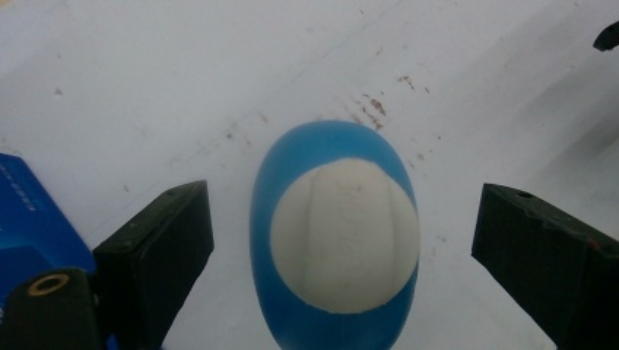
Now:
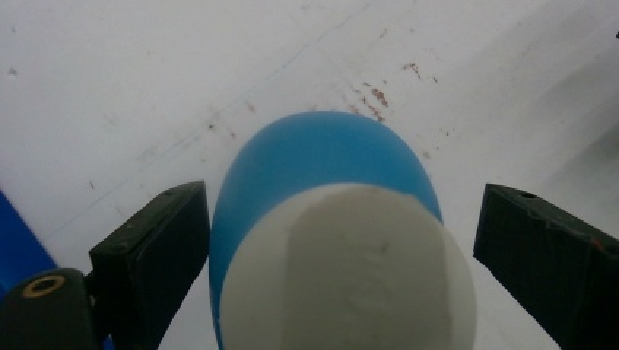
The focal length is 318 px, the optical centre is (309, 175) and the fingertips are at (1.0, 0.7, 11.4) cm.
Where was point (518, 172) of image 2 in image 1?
[506, 172]
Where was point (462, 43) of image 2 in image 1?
[450, 57]
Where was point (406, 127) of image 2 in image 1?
[402, 133]
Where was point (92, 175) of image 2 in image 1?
[126, 180]
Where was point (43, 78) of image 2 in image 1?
[84, 96]
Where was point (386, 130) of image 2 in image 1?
[381, 134]
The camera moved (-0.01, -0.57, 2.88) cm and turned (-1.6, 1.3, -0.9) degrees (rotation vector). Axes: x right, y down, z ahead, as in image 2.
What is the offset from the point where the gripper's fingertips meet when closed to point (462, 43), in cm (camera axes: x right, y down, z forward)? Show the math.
Same point in image 1: (450, 57)
Lens distortion: small
Corrected for the turn = (450, 57) rotated by (1.6, -1.3, 0.9) degrees = (445, 50)
Shift in x = 445 - 462 = -17 px
Pixels from centre = 445 - 309 = 136 px
Depth = (focal length × move right - pixels from centre × move ahead) / shift = (318 × (-0.01) - 136 × 2.88) / (-17) = (-3.18 - 391.68) / (-17) = -394.86 / (-17) = 23.2 cm
Right of the camera ≈ 11.2 cm
Down from the camera ≈ -9.8 cm
Offset = (right, down, depth) - fingertips = (11.2, -9.8, 23.2) - (1.0, 0.7, 11.4) = (10.2, -10.5, 11.8) cm
Between the fingers? no
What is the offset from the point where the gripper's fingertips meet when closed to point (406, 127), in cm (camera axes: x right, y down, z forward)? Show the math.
Same point in image 1: (402, 133)
Lens distortion: small
Corrected for the turn = (402, 133) rotated by (1.6, -1.3, 0.9) degrees = (395, 126)
Shift in x = 395 - 406 = -11 px
Pixels from centre = 395 - 309 = 86 px
Depth = (focal length × move right - pixels from centre × move ahead) / shift = (318 × (-0.01) - 86 × 2.88) / (-11) = (-3.18 - 247.68) / (-11) = -250.86 / (-11) = 22.8 cm
Right of the camera = (x - centre x) × depth / focal length = (406 - 309) × 22.8 / 318 = 7.0 cm
Down from the camera = (y - centre y) × depth / focal length = (127 - 175) × 22.8 / 318 = -3.4 cm
Offset = (right, down, depth) - fingertips = (7.0, -3.4, 22.8) - (1.0, 0.7, 11.4) = (6.0, -4.1, 11.4) cm
Between the fingers? no
